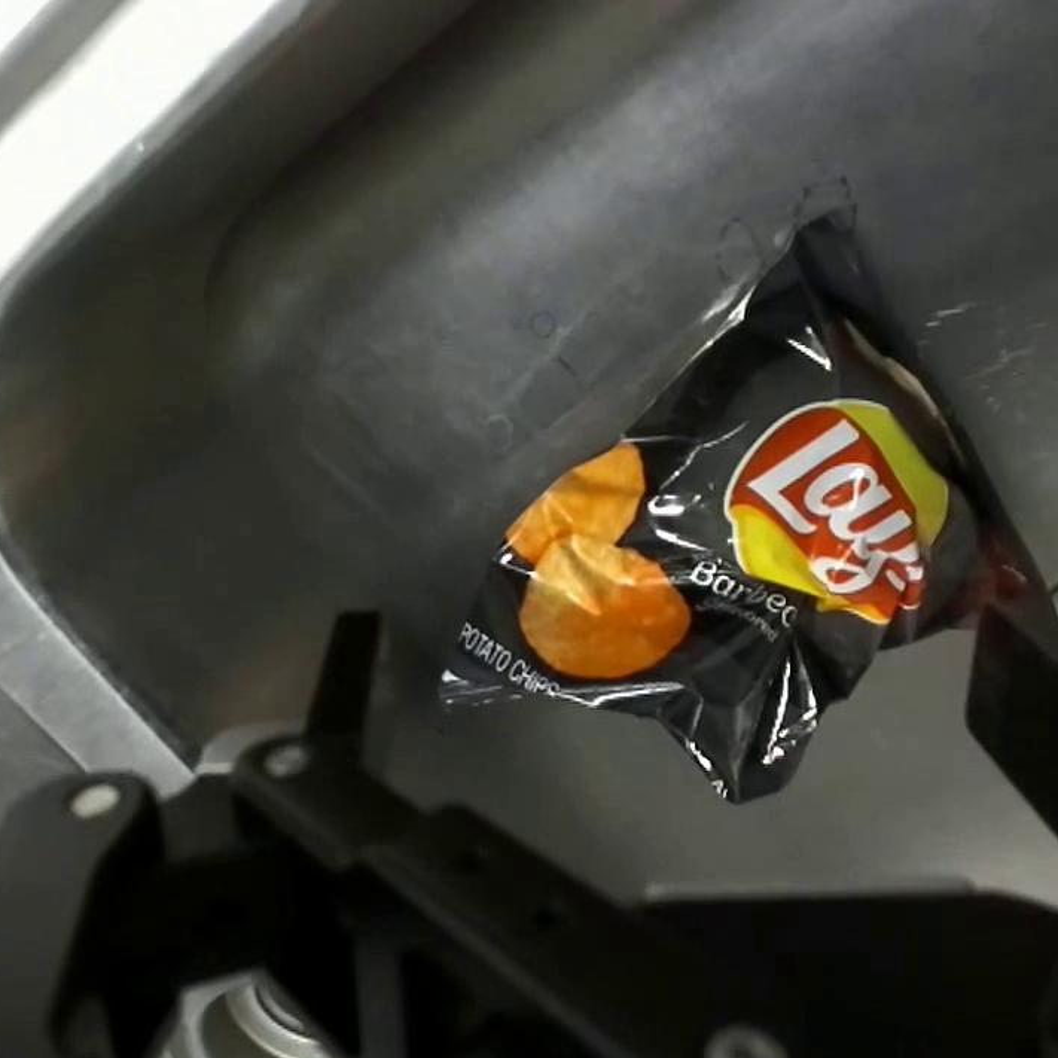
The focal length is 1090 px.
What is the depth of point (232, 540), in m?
0.269
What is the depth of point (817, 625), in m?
0.271
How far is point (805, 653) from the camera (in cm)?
27.4
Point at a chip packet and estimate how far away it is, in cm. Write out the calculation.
Position in the image: (726, 530)
Edges: (620, 440), (862, 678)
Apparent size = sqrt((862 - 620)**2 + (678 - 440)**2) = 339 px
Real size ~ 8.8 cm
Depth = focal length * real size / apparent size = 1090 * 8.8 / 339 = 28.3 cm
